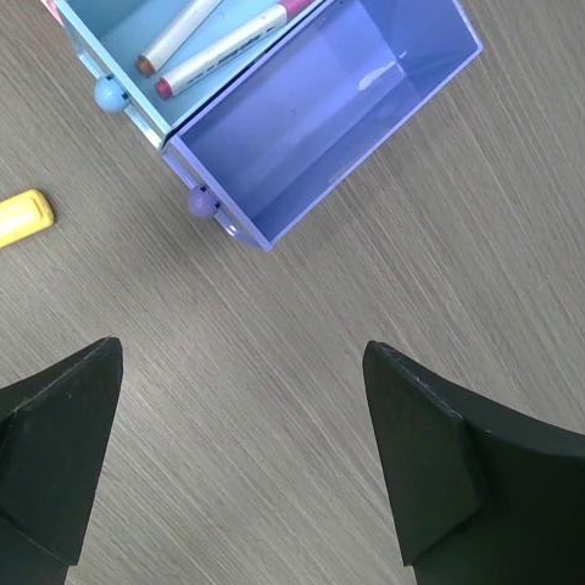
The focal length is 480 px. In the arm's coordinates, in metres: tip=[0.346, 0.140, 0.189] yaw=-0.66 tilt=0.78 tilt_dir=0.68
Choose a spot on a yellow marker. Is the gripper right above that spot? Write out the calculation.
Yellow marker: at (7, 222)
Going straight down, the gripper lands at: (185, 289)
Error right in the image ≈ -0.104 m
Error up in the image ≈ 0.041 m
Image right, in the arm's axes = (cos(yaw), sin(yaw)) = (cos(-0.66), sin(-0.66)) = (0.790, -0.613)
Image up, in the arm's axes = (-sin(yaw), cos(yaw)) = (0.613, 0.790)
Move = error right * image right + error up * image up = -0.104 * (0.790, -0.613) + 0.041 * (0.613, 0.790) = (-0.057, 0.096) m
New position = tip + move = (0.346, 0.140) + (-0.057, 0.096) = (0.289, 0.236) m
Length of the move = sqrt((-0.057)^2 + 0.096^2) = 0.112 m
Lined up (within 0.02 m)? 0.112 >= 0.02, so no
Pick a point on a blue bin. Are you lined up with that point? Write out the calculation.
Blue bin: at (265, 137)
Going straight down, the gripper lands at: (185, 289)
Error right in the image ≈ 0.050 m
Error up in the image ≈ 0.098 m
Image right, in the arm's axes = (cos(yaw), sin(yaw)) = (cos(-0.66), sin(-0.66)) = (0.790, -0.613)
Image up, in the arm's axes = (-sin(yaw), cos(yaw)) = (0.613, 0.790)
Move = error right * image right + error up * image up = 0.050 * (0.790, -0.613) + 0.098 * (0.613, 0.790) = (0.100, 0.047) m
New position = tip + move = (0.346, 0.140) + (0.100, 0.047) = (0.446, 0.187) m
Length of the move = sqrt(0.100^2 + 0.047^2) = 0.110 m
Lined up (within 0.02 m)? 0.110 >= 0.02, so no
